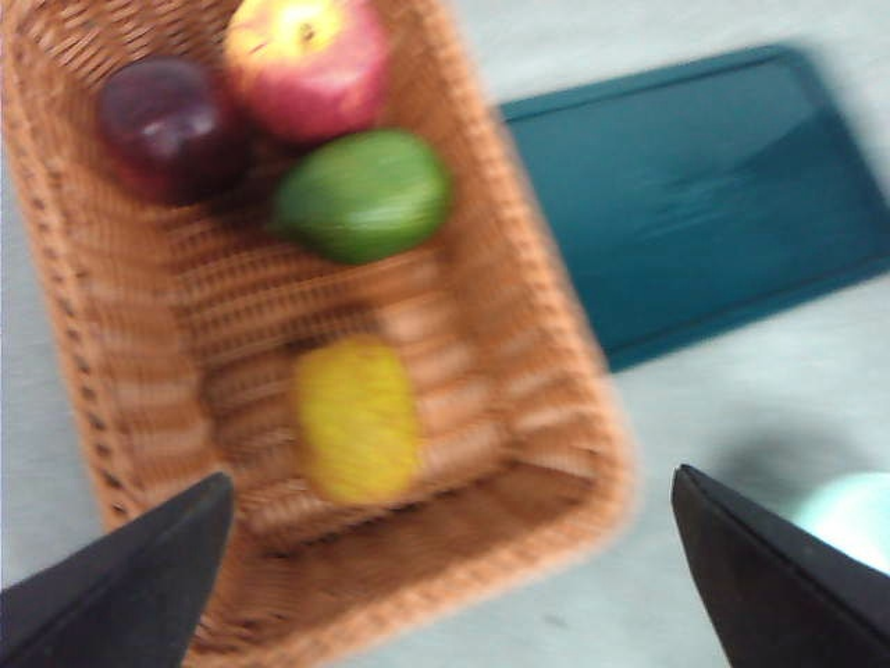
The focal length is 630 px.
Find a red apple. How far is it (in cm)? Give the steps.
Pixel: (309, 64)
Edge pixels: (228, 71), (387, 71)
Span in pixels = 387 - 228 = 159 px
True span ≈ 6.8 cm
Distance = focal length · true span / span in pixels = 630 · 6.8 / 159 = 26.9 cm
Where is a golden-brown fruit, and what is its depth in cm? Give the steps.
Pixel: (358, 418)
Edge pixels: (344, 339), (372, 504)
Span in pixels = √((372 - 344)² + (504 - 339)²) = 167 px
True span ≈ 6.7 cm
Distance = focal length · true span / span in pixels = 630 · 6.7 / 167 = 25.3 cm
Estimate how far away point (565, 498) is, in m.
0.260
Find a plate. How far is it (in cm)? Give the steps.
Pixel: (694, 195)
Edge pixels: (661, 69), (754, 319)
Span in pixels = √((754 - 661)² + (319 - 69)²) = 267 px
True span ≈ 16.2 cm
Distance = focal length · true span / span in pixels = 630 · 16.2 / 267 = 38.2 cm
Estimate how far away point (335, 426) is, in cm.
24.6
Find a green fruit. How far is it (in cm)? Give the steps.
Pixel: (363, 195)
Edge pixels: (278, 231), (444, 166)
Span in pixels = √((444 - 278)² + (231 - 166)²) = 178 px
True span ≈ 8.0 cm
Distance = focal length · true span / span in pixels = 630 · 8.0 / 178 = 28.3 cm
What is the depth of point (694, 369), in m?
0.344
